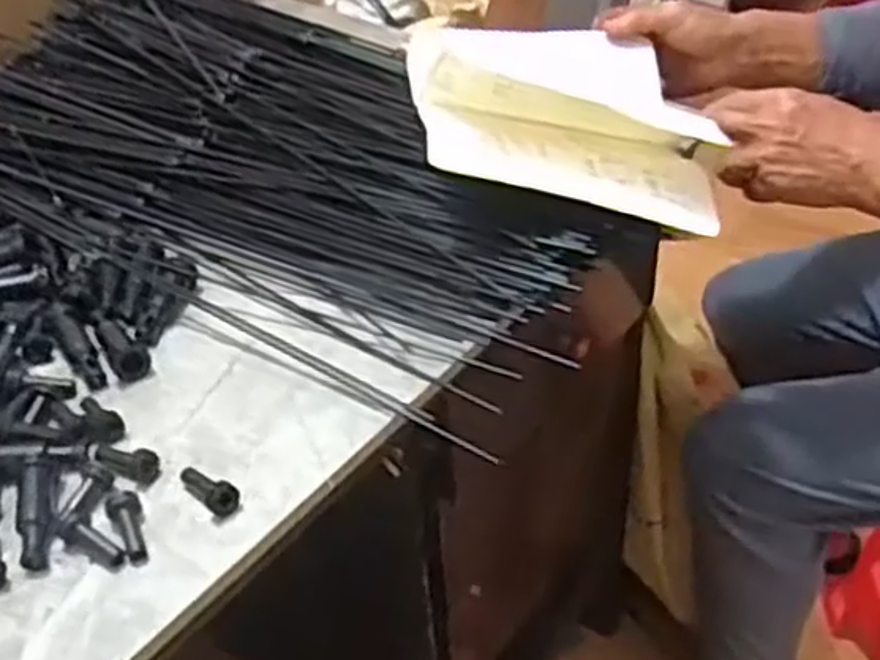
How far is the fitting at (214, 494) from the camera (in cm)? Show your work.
Opposite edges: (187, 467), (236, 513)
Actual span ≈ 3.6 cm
Apparent span = √((236 − 187)² + (513 − 467)²) = 67 px
Focal length ≈ 1010 px
Distance from the camera = focal length × actual span ÷ apparent span = 1010 × 3.6 ÷ 67 = 54.3 cm
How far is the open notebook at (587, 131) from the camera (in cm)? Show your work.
Opposite edges: (407, 67), (723, 155)
Actual span ≈ 24.1 cm
Apparent span = √((723 − 407)² + (155 − 67)²) = 328 px
Distance from the camera = focal length × actual span ÷ apparent span = 1010 × 24.1 ÷ 328 = 74.2 cm
